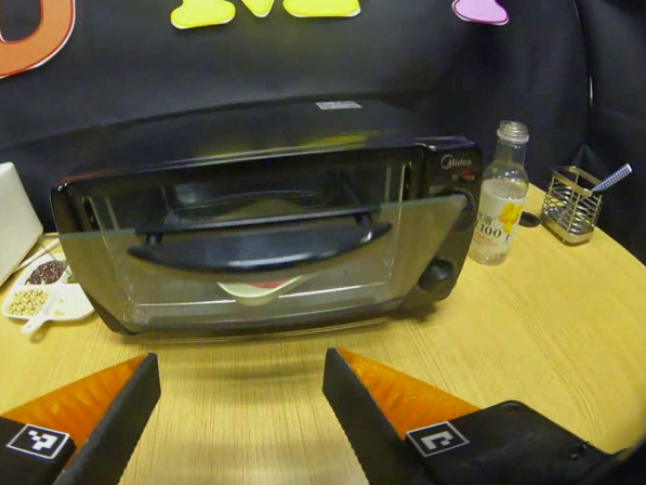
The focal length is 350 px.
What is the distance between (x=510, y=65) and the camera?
0.596 meters

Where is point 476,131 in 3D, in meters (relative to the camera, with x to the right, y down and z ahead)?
(0.343, -0.253, 0.657)

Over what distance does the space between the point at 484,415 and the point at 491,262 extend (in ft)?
1.176

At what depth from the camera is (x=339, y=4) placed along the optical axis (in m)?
0.473

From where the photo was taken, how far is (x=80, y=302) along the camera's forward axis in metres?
0.313

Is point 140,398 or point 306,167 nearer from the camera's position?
point 140,398

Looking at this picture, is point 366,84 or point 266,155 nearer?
point 266,155

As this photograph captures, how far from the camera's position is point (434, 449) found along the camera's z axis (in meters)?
0.072

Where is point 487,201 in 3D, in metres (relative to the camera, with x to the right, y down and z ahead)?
(0.197, -0.048, 0.373)

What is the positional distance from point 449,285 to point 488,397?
127 mm

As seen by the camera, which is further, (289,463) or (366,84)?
(366,84)

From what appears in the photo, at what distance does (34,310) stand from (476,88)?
86.1 centimetres

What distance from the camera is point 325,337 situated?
0.322 meters

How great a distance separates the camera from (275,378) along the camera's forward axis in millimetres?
278

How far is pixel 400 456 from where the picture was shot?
77 mm

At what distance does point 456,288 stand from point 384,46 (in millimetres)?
477

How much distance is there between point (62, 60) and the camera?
1.224ft
